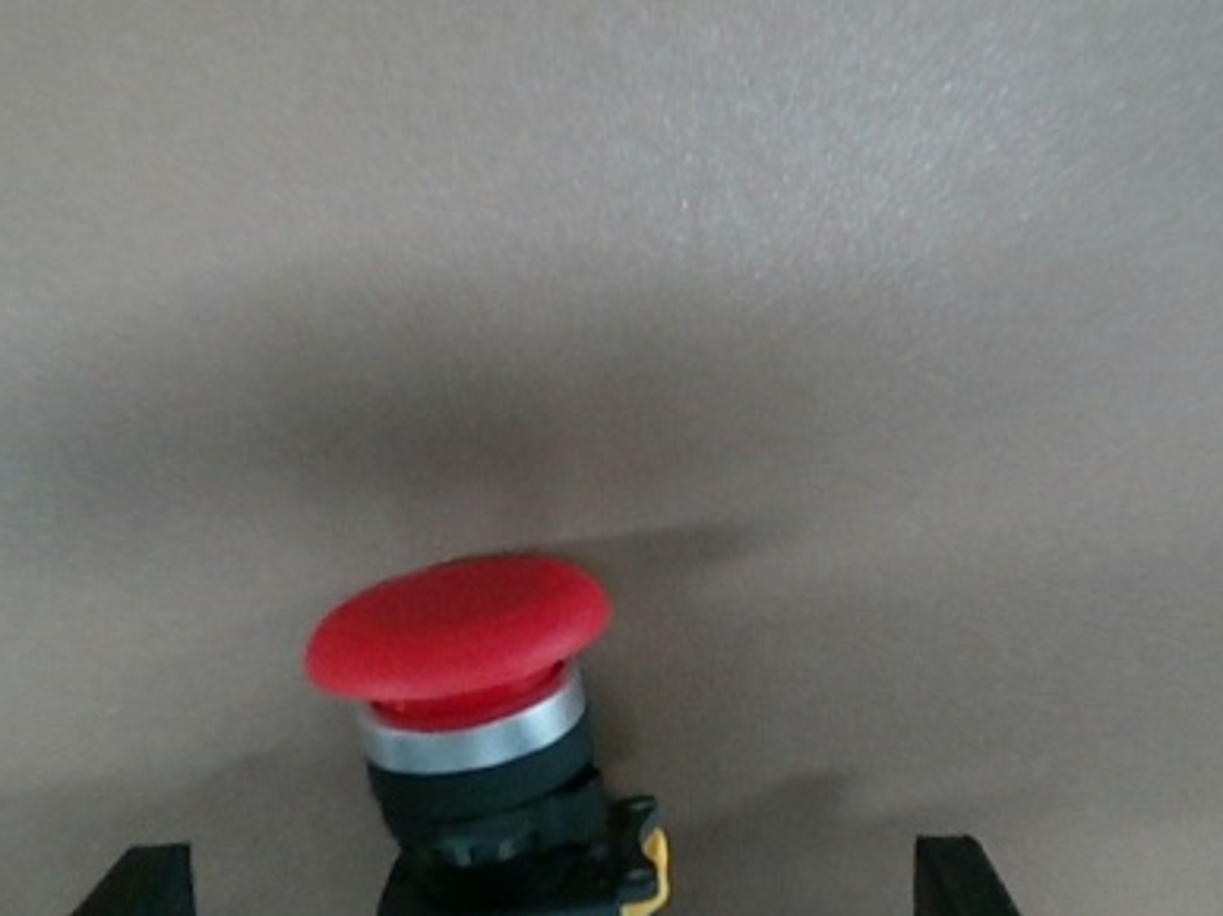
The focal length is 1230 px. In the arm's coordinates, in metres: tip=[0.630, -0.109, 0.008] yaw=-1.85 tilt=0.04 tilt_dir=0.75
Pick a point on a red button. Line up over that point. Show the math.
Red button: at (450, 649)
Where the gripper would land: (556, 863)
Offset right in the picture ≈ -0.013 m
Offset up in the picture ≈ 0.031 m
Picture right, in the arm's axes = (cos(yaw), sin(yaw)) = (cos(-1.85), sin(-1.85)) = (-0.276, -0.961)
Picture up, in the arm's axes = (-sin(yaw), cos(yaw)) = (0.961, -0.276)
Move = offset right · picture right + offset up · picture up = -0.013 · (-0.276, -0.961) + 0.031 · (0.961, -0.276) = (0.033, 0.004) m
Target = tip + move = (0.630, -0.109) + (0.033, 0.004) = (0.663, -0.105) m
Length of the move = √(0.033² + 0.004²) = 0.033 m
Lined up already (within 0.02 m)? 0.033 ≥ 0.02, so no
